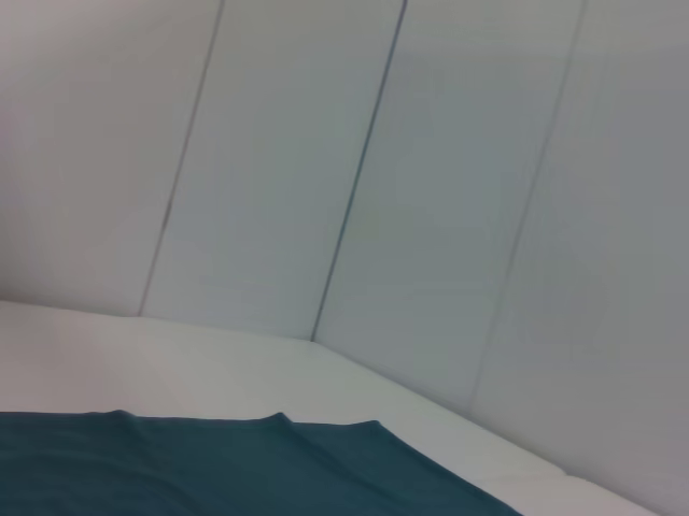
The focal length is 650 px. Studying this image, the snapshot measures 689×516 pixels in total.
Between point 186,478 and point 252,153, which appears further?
point 252,153

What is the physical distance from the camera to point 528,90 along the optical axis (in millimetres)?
1106

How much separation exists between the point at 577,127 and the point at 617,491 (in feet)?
1.776

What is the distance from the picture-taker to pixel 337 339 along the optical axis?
1.317m

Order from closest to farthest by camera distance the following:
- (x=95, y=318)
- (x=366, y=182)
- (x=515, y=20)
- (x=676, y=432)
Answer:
(x=676, y=432) → (x=95, y=318) → (x=515, y=20) → (x=366, y=182)

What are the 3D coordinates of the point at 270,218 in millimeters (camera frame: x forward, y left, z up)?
(1227, 126, 82)

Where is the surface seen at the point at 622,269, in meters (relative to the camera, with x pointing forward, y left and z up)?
(0.943, -0.406, -0.010)

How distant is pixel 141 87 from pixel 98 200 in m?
0.187

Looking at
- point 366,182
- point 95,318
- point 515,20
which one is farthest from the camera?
point 366,182

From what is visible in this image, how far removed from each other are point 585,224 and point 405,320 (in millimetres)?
366

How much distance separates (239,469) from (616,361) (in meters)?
0.592

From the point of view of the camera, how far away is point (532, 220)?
3.480ft

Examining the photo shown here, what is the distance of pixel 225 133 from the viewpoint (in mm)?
1127

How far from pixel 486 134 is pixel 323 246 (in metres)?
0.390

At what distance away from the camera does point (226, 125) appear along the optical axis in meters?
1.125

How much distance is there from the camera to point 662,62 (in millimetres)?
960

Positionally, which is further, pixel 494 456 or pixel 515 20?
pixel 515 20

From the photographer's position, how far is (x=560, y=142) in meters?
1.050

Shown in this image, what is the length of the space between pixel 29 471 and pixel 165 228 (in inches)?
25.95

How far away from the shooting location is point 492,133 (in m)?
1.140

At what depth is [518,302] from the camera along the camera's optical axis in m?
1.053

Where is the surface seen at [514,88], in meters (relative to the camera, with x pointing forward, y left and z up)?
(1.125, -0.300, 0.297)

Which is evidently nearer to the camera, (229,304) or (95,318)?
(95,318)
